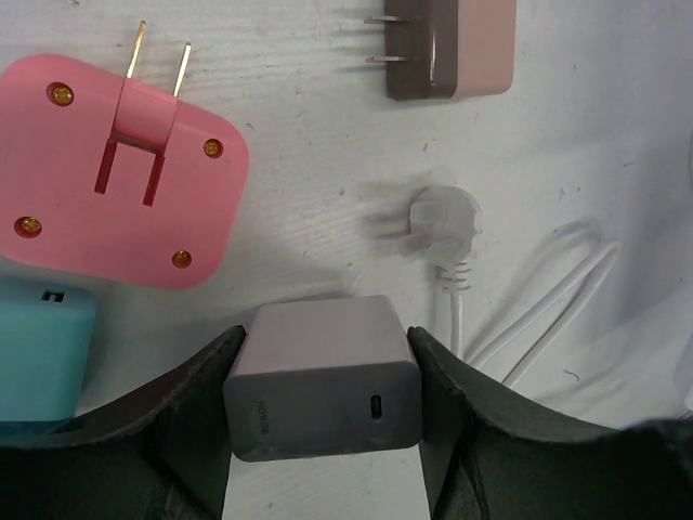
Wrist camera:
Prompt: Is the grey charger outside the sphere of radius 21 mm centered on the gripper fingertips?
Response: yes

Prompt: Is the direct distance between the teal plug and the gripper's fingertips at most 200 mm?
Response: yes

